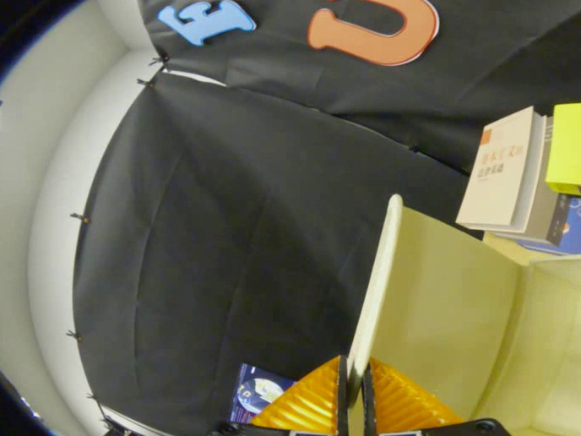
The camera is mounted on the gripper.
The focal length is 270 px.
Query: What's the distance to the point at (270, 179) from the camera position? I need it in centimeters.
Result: Roughly 87.4 cm
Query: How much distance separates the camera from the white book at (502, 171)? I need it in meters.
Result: Roughly 0.373 m
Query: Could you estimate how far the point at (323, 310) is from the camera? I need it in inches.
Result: Roughly 32.0 in
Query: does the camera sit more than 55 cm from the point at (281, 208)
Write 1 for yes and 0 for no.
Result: 1
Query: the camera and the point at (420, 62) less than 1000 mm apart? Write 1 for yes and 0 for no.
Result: 1
